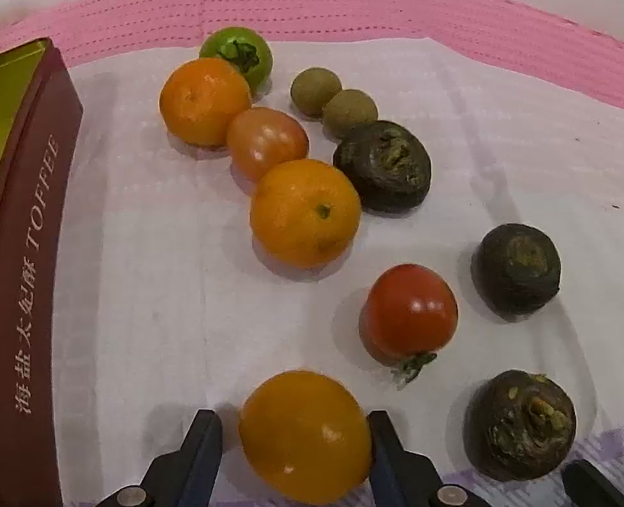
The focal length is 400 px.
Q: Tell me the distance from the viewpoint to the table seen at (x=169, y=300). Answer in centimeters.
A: about 13.6 cm
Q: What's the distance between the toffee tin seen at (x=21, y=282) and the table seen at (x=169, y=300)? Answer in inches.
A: about 2.2 in
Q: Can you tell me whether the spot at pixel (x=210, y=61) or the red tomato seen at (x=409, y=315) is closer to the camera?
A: the red tomato seen at (x=409, y=315)
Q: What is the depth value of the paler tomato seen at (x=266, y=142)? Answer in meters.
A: about 0.142 m
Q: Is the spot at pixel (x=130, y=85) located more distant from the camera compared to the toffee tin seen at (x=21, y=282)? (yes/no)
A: yes
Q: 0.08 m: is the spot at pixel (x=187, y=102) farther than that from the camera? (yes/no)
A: yes
